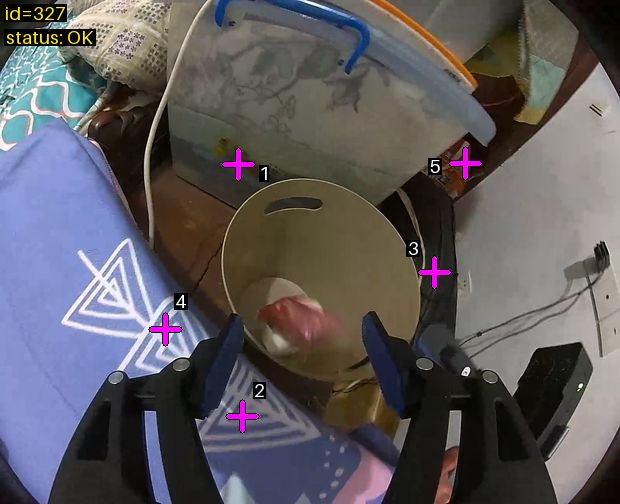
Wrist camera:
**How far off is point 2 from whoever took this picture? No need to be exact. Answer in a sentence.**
It's roughly 0.11 m from the lens.

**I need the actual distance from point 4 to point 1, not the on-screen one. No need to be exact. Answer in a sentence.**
My estimate is 0.26 m.

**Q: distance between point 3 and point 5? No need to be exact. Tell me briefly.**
About 0.58 m apart.

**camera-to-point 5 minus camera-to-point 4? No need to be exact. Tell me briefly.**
Looks like 0.65 m.

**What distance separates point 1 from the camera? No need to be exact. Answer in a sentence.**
Its depth is about 0.31 m.

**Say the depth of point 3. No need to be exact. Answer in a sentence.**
The depth is 0.58 m.

